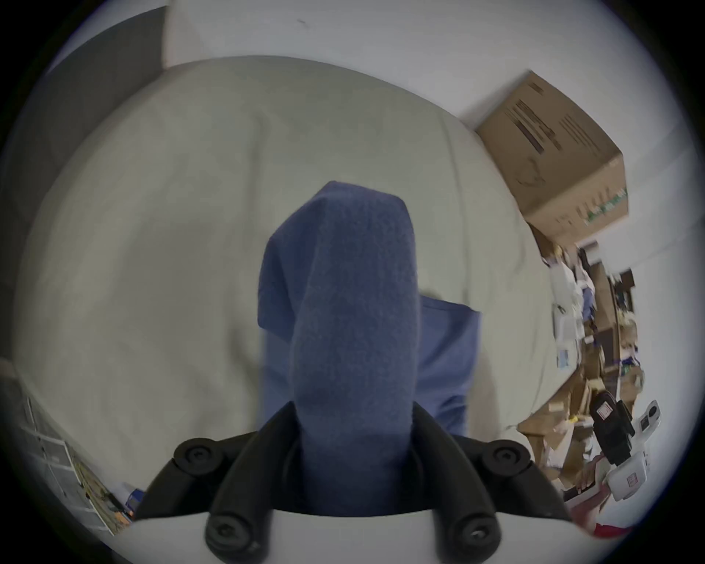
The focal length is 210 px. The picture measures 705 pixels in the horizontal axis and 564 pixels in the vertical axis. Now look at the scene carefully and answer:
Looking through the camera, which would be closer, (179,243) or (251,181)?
(179,243)

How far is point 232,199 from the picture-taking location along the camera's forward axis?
221 mm

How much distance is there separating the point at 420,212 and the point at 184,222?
0.347 metres

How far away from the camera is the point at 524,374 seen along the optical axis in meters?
0.326

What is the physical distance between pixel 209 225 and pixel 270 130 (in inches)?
8.27

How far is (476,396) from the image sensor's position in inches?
10.26

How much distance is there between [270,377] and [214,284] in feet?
0.365

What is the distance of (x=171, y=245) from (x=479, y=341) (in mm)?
453

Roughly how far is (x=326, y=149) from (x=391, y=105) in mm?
388

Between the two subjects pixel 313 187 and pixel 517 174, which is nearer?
pixel 313 187

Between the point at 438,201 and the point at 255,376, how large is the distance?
1.317 ft

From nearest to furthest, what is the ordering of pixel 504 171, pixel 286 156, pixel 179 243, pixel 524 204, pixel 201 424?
1. pixel 201 424
2. pixel 179 243
3. pixel 286 156
4. pixel 524 204
5. pixel 504 171

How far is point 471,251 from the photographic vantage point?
349 millimetres

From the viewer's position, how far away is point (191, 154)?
8.53 inches

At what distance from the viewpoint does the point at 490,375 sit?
0.927 feet

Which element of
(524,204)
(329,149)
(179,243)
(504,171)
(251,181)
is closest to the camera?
(179,243)

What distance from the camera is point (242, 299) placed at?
194 mm

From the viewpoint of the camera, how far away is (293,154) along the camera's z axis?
0.275 m

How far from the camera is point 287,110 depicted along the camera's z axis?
0.312 metres

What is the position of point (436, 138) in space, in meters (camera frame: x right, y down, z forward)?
(0.241, -0.419, 0.480)

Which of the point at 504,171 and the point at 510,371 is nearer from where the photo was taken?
the point at 510,371

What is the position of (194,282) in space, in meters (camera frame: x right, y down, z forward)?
(-0.167, 0.000, 0.180)

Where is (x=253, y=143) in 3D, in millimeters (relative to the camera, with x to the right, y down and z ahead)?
(-157, -222, 259)
